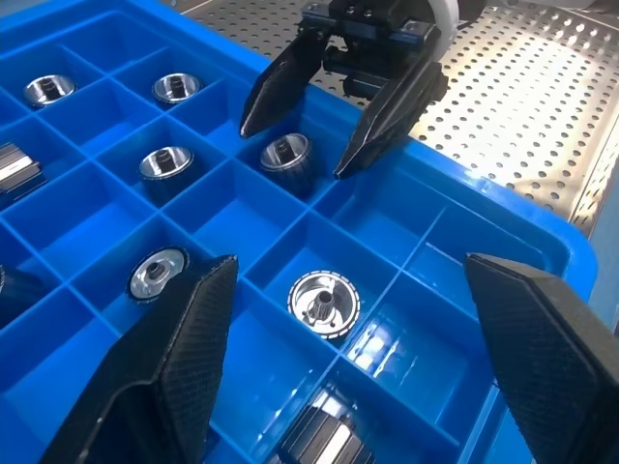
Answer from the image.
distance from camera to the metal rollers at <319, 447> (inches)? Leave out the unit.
5.8
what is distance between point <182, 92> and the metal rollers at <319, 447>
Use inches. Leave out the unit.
9.6
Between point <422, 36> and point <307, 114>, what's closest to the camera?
point <422, 36>
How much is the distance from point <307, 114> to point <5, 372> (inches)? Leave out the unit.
8.1
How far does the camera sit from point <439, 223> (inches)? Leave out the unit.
8.6
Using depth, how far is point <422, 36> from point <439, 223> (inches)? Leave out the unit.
3.9
